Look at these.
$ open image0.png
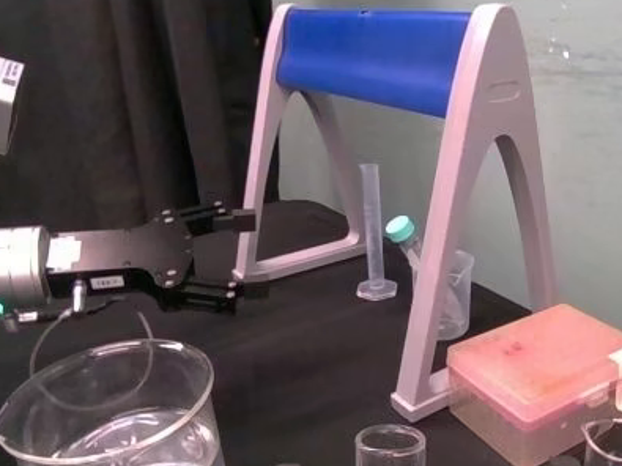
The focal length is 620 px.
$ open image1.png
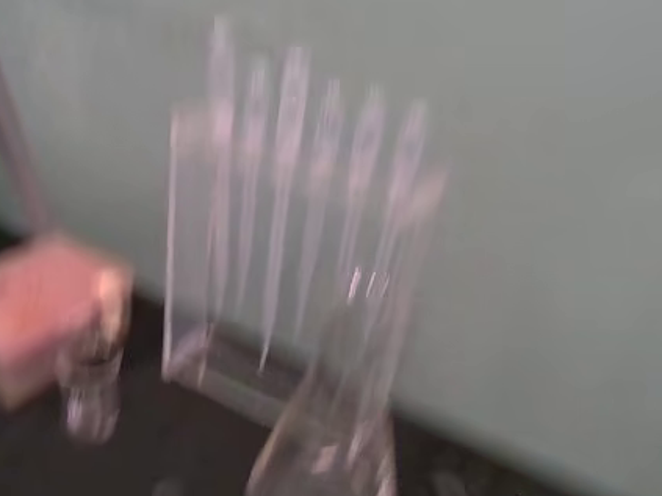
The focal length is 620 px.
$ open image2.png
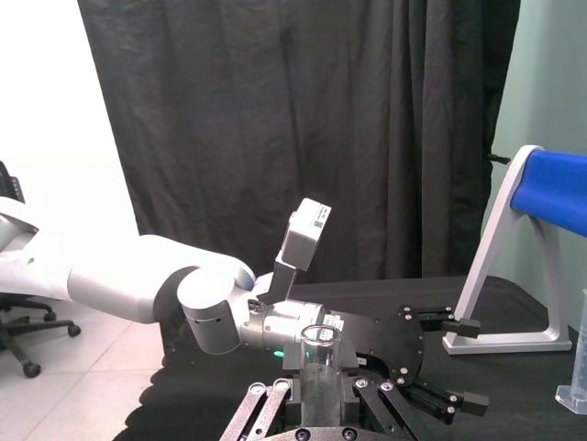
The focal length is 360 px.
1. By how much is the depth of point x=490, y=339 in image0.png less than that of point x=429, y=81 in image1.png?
19.6 cm
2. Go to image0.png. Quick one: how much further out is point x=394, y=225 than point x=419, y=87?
7.1 cm
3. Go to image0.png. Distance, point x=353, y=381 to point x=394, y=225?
12.9 cm
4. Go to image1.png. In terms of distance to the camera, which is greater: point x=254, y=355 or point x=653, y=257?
Point x=653, y=257
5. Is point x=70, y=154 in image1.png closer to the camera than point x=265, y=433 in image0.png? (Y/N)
N
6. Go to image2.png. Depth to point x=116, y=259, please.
41.3 cm
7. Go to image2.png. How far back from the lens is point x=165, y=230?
125.8 cm
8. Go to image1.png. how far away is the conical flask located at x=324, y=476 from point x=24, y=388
20.7 cm
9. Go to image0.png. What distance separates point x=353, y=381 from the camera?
48.7 cm
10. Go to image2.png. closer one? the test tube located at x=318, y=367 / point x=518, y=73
The test tube located at x=318, y=367
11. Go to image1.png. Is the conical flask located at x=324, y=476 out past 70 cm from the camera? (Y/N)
N
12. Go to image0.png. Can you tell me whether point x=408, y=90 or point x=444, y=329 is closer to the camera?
Point x=408, y=90
